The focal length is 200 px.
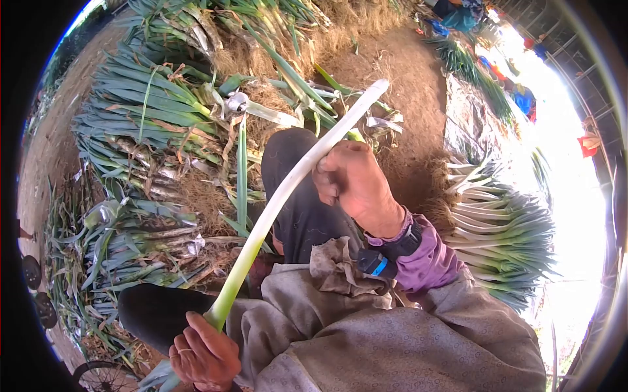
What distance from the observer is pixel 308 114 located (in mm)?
764

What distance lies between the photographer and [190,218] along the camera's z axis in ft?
1.943

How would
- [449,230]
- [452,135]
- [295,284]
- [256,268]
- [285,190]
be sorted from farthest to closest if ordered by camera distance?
1. [452,135]
2. [449,230]
3. [256,268]
4. [295,284]
5. [285,190]

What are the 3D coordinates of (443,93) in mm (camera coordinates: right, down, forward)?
(905, -820, 1158)

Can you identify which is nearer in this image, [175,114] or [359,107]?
[359,107]

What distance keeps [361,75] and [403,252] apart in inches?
40.56

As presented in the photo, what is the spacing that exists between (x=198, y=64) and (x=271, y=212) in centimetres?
74.6

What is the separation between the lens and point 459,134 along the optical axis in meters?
1.063

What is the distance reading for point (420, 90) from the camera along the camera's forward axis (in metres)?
1.054

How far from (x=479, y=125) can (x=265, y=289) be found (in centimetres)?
177.1

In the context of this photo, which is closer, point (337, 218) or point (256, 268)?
point (337, 218)

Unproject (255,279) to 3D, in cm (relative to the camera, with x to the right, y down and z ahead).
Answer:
(-16.1, 18.2, 43.5)

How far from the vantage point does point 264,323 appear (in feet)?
0.942

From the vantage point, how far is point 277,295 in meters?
0.340

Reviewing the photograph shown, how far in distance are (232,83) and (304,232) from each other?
1.737 ft

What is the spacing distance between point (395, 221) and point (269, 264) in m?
0.330

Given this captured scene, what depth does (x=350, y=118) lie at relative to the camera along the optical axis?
22.3 centimetres

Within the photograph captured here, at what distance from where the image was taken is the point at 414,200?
88.9 cm

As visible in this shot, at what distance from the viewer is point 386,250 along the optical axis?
251mm

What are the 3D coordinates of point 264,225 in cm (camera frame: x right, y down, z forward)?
(-6.1, 2.4, 20.4)

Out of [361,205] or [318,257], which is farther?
[318,257]

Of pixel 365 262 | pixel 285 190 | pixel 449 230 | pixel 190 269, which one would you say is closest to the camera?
pixel 285 190

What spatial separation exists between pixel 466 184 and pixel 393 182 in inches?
15.44
